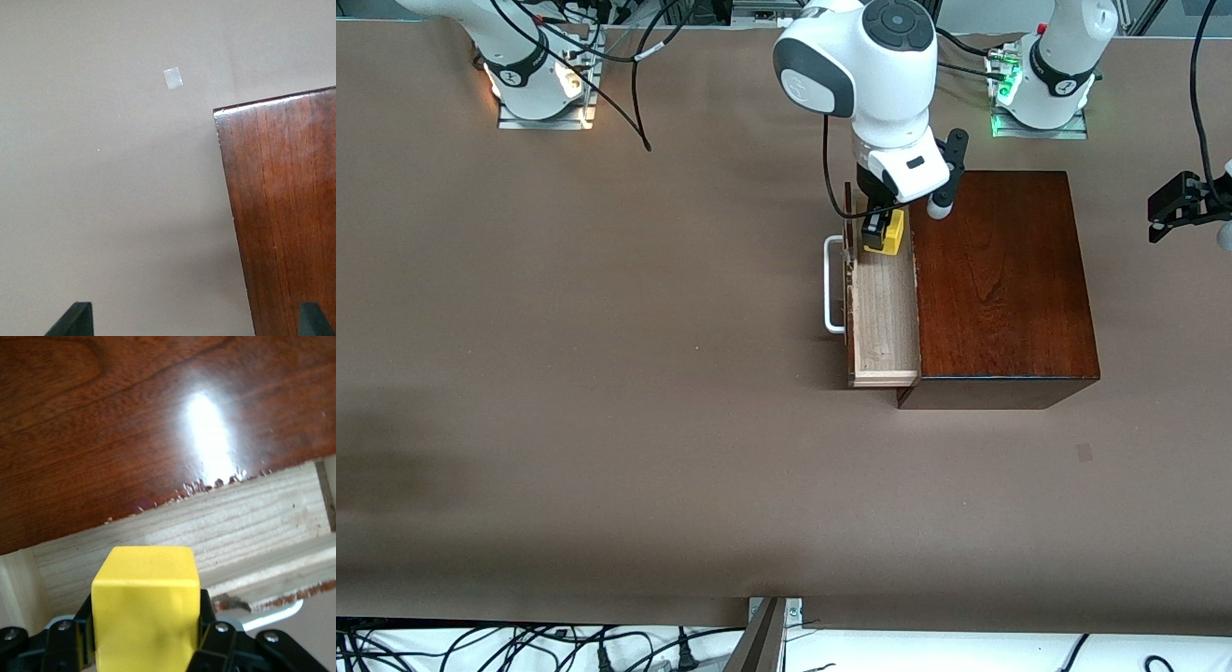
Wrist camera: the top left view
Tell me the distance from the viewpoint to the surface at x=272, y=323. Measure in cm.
It's 35.7 cm away.

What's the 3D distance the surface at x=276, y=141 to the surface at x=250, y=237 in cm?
Estimated: 10.2 cm.

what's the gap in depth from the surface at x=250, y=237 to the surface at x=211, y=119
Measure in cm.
By about 20.3 cm.

